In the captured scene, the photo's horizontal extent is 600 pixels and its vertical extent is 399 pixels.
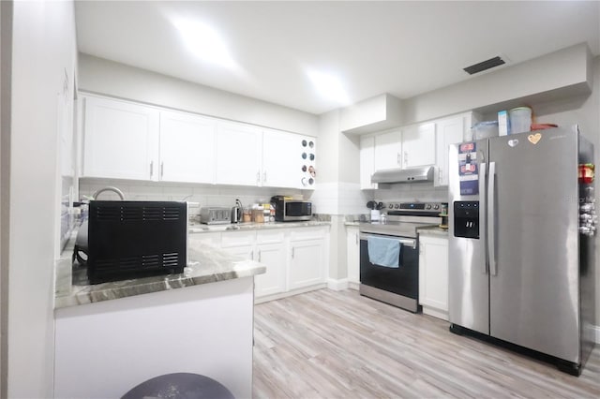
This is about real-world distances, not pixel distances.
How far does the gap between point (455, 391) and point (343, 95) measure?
9.89 ft

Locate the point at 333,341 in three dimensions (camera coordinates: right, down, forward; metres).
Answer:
(0.28, 1.18, 2.34)

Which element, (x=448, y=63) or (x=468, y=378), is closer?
(x=468, y=378)

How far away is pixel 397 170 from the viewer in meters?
3.51

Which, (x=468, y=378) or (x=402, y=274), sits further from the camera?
(x=402, y=274)

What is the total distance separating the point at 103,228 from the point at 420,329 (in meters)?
2.65

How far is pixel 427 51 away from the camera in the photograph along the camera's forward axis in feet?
8.05

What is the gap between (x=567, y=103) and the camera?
8.62 ft

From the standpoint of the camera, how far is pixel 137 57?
2.62 m

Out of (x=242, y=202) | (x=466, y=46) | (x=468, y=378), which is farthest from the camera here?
(x=242, y=202)

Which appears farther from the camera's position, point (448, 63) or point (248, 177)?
point (248, 177)

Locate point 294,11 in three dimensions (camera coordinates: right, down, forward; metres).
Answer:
(-0.04, -1.32, 1.98)

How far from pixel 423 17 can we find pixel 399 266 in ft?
7.58

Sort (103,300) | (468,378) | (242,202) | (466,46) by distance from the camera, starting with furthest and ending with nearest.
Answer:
1. (242,202)
2. (466,46)
3. (468,378)
4. (103,300)

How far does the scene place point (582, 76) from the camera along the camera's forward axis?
2.29 metres

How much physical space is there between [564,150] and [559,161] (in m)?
0.08

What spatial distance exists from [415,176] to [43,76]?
3.27 meters

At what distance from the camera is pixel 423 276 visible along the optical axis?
2.95 m

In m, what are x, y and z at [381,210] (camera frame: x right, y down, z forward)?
(1.15, 0.15, 4.01)

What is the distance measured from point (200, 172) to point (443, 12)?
2641 millimetres

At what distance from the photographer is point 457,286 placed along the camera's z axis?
8.18ft

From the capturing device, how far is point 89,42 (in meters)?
2.36

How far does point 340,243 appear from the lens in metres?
3.84
